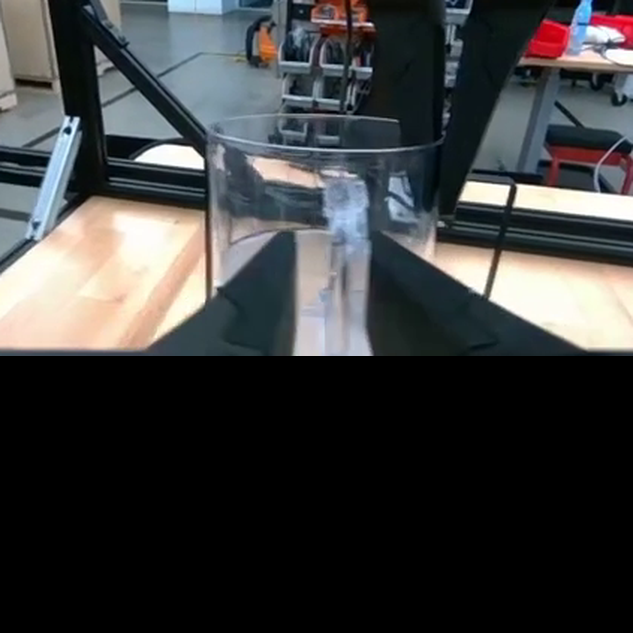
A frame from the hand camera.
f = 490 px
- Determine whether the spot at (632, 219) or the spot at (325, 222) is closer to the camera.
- The spot at (325, 222).
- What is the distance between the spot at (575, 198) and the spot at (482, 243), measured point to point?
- 20.5 cm.
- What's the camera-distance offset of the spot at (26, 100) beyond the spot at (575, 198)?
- 264.3 cm.
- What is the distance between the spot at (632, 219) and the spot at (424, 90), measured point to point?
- 61.2 cm.
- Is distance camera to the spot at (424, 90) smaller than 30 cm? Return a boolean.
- True
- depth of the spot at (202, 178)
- 62.3 cm.
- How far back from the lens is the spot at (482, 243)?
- 55.3 cm.
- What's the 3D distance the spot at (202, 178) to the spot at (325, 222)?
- 52.6 cm.
